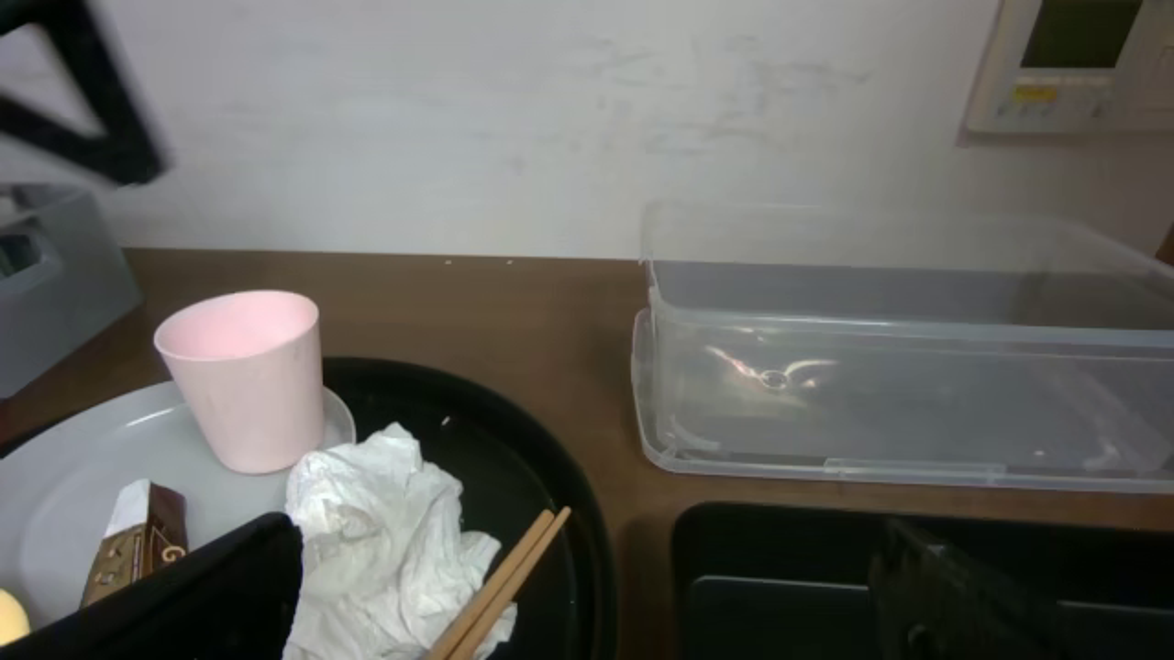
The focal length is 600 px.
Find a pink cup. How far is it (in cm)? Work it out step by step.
Position in the image: (270, 429)
Endpoints: (234, 294), (244, 472)
Span in the image = √((244 - 234)² + (472 - 294)²) = 178 px
Physical span ≈ 10.0 cm
Distance = focal length · physical span / span in the image = 600 · 10.0 / 178 = 33.7 cm
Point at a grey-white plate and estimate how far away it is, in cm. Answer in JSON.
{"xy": [132, 440], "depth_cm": 35.2}
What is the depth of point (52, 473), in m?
0.321
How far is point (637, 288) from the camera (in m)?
0.568
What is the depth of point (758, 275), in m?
0.477
